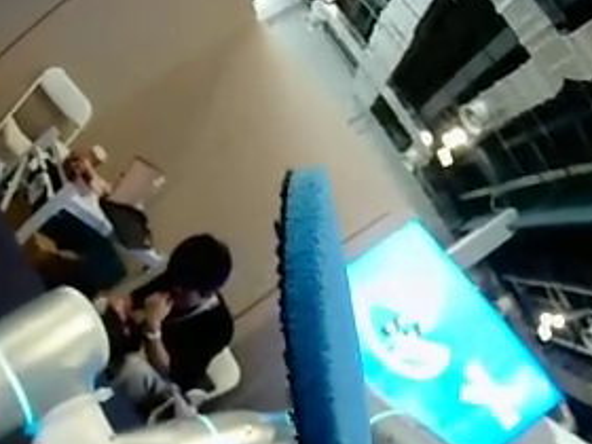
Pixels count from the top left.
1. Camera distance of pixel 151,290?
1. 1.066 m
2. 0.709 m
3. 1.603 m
3
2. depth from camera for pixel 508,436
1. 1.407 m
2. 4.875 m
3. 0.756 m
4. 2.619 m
1
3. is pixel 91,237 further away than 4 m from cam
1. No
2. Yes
1
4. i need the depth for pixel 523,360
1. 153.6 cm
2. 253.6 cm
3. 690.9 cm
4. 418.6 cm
1
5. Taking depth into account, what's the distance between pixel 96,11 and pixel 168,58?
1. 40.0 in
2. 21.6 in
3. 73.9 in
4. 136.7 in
2
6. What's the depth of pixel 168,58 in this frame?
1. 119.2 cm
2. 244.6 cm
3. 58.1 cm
2
